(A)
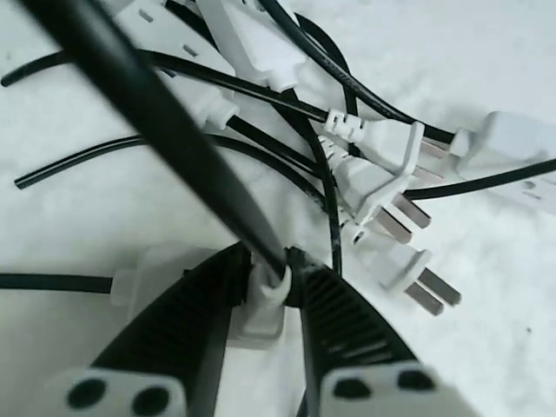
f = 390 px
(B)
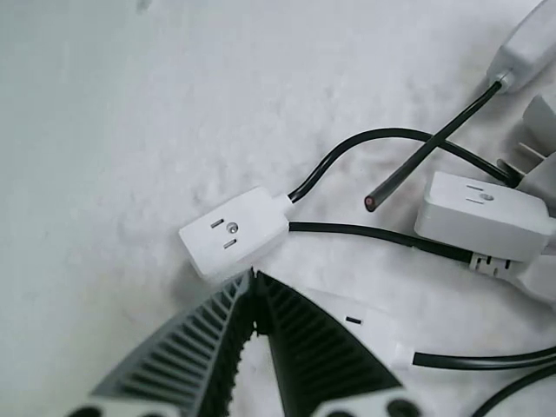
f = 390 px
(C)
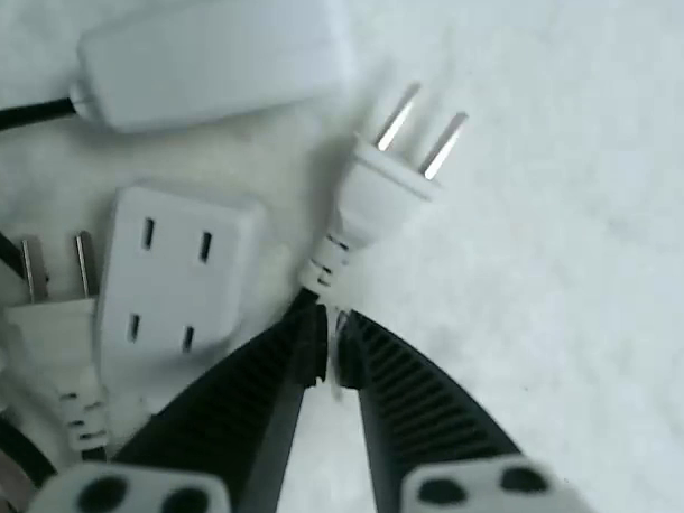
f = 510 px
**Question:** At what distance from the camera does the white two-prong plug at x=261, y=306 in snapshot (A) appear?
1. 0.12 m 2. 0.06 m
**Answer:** 1

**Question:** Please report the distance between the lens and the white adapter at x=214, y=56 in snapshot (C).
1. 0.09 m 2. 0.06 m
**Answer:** 1

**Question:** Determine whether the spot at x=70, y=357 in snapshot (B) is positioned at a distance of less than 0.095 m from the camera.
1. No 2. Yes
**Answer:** 1

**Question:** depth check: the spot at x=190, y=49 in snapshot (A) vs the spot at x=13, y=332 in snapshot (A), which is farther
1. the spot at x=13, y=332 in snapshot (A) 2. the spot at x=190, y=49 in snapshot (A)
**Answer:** 2

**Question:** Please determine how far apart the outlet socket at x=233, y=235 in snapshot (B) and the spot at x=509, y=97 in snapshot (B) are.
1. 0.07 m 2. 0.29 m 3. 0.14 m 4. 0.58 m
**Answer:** 3

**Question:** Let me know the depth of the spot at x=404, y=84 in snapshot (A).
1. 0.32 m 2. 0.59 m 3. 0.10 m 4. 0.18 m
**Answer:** 4

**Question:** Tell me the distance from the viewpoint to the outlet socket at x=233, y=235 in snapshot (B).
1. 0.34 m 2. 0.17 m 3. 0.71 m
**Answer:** 2

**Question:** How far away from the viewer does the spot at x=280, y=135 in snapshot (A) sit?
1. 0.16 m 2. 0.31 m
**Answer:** 1

